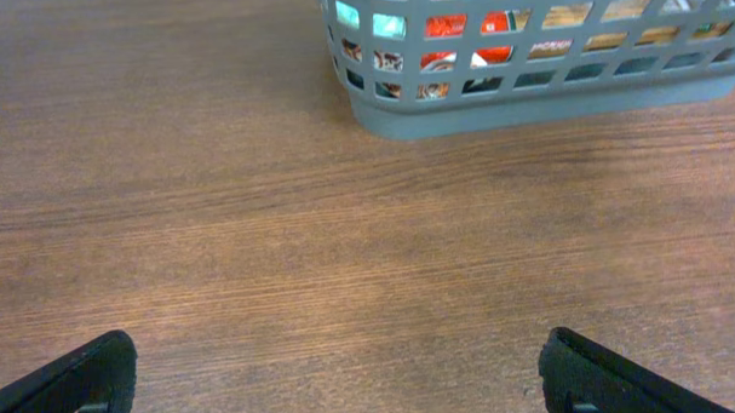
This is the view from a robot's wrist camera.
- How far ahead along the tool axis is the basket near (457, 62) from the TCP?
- Estimated 18.1 cm.
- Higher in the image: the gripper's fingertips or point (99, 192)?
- Point (99, 192) is higher in the image.
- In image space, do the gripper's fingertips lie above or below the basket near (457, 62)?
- In the 2D image, the gripper's fingertips are below the basket near (457, 62).
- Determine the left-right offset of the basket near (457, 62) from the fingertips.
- Probably 6.3 cm right.
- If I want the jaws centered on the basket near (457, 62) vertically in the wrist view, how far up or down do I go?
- About 4.9 cm up.
